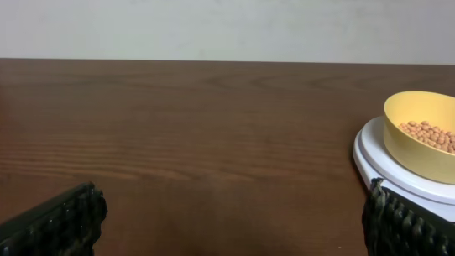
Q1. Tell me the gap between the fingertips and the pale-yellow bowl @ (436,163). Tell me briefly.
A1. Close to 24.5 centimeters.

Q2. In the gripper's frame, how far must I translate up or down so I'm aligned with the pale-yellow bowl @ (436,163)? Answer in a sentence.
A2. Shift 8.7 centimeters down.

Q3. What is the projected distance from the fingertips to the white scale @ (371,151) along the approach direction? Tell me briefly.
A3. Roughly 17.4 centimeters ahead of the tips.

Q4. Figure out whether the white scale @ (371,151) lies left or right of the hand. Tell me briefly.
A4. Right, as far as I can tell.

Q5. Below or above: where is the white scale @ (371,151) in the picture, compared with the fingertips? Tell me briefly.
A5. The white scale @ (371,151) appears above the fingertips in the picture.

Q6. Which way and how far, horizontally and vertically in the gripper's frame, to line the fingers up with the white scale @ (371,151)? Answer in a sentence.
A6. Shift 14.8 centimeters right and 10.4 centimeters down.

